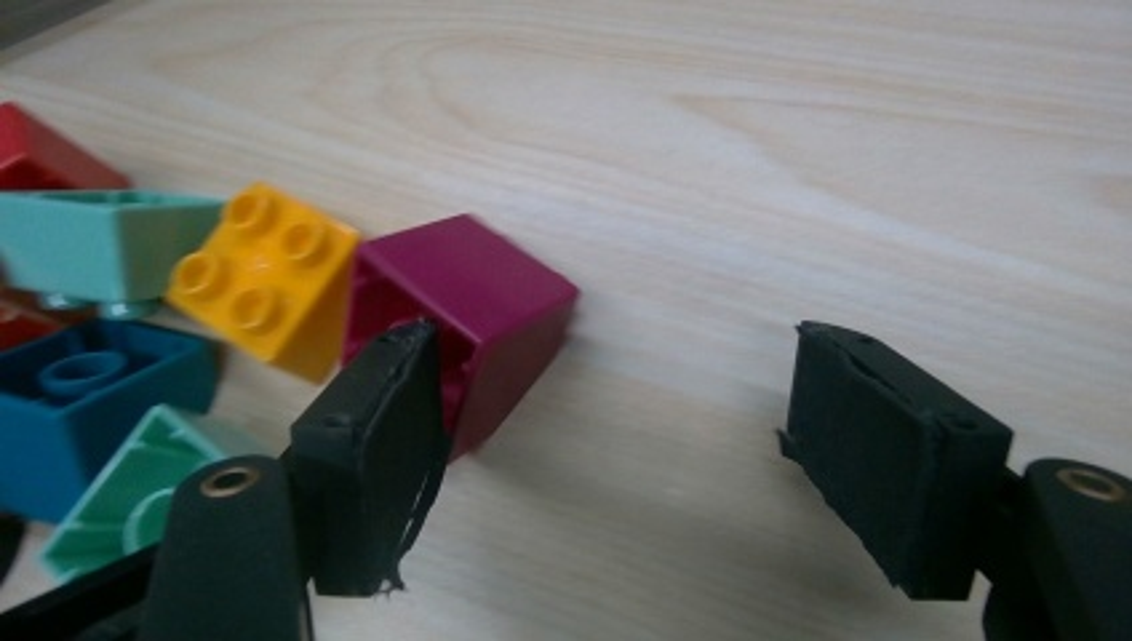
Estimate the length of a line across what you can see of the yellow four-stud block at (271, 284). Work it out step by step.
Real size ≈ 3.1 cm
Opposite edges: (237, 348), (312, 209)
Apparent size = sqrt((312 - 237)^2 + (348 - 209)^2) = 158 px
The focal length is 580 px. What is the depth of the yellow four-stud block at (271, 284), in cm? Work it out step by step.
Distance from the camera = focal length * real size / apparent size = 580 * 3.1 / 158 = 11.4 cm
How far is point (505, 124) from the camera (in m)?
0.145
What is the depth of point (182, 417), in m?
0.106
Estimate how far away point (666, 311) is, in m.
0.122
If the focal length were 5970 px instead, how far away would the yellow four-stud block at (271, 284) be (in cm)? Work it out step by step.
Distance from the camera = focal length * real size / apparent size = 5970 * 3.1 / 158 = 117.1 cm
